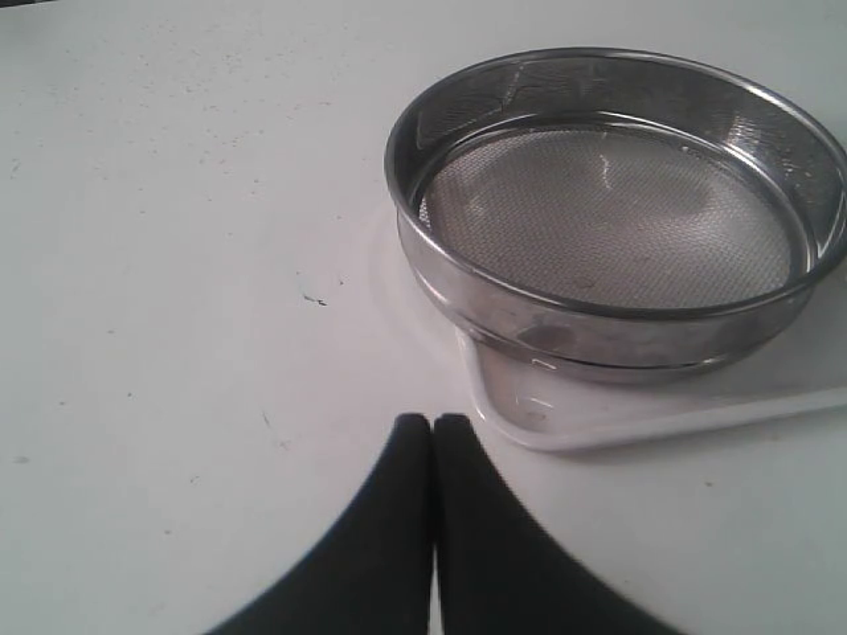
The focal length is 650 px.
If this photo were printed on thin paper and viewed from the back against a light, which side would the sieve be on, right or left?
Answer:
left
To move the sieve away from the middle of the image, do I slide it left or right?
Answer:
right
